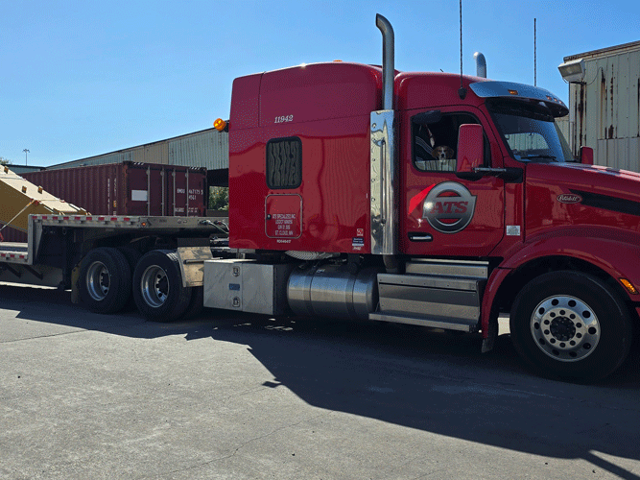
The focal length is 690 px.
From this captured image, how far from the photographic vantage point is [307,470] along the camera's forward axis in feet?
13.1

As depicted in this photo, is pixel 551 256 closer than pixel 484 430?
No

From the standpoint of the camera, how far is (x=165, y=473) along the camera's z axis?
3865 millimetres

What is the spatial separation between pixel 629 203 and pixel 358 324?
14.5 ft

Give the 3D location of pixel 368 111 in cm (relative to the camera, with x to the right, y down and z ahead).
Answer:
(54, -142, 766)

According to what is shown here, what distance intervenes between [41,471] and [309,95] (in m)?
5.43

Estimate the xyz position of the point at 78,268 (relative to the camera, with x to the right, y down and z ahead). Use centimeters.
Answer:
(-405, 47, 1131)

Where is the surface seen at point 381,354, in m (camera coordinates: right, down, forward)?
(0.67, 1.25, 7.53)

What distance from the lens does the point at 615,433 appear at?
4.84 metres

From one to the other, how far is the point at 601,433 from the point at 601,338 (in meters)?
1.42

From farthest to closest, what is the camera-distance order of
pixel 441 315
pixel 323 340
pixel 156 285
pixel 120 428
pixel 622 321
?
pixel 156 285 → pixel 323 340 → pixel 441 315 → pixel 622 321 → pixel 120 428

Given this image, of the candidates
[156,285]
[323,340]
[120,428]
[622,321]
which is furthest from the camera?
[156,285]

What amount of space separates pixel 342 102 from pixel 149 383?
12.5ft

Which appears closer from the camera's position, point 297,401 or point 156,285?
point 297,401

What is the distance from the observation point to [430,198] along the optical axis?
7309mm

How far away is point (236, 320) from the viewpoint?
400 inches

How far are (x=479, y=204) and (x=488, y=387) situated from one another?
187 cm

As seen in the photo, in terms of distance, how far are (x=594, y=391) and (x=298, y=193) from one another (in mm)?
3886

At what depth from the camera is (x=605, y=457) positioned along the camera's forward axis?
14.3 ft

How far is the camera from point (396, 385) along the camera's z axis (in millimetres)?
6110

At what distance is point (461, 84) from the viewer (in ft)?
23.6

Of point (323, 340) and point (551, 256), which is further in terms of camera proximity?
point (323, 340)

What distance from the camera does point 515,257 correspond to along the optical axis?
21.7ft
